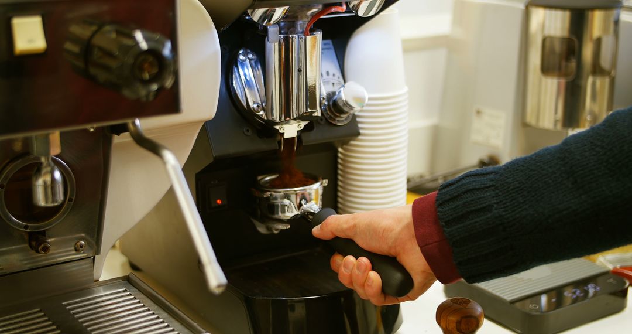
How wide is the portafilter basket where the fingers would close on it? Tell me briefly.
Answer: Best guess: 6.8 cm.
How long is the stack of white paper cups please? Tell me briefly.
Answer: Somewhere around 22.3 cm.
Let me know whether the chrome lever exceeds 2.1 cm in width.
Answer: no
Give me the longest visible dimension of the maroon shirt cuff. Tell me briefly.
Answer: 8.8 cm.
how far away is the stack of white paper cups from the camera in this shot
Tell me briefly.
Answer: 119.9 cm or so.
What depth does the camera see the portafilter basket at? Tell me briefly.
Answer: It's 112.5 cm away.
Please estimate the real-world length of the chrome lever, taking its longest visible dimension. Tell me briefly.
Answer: About 14.5 cm.
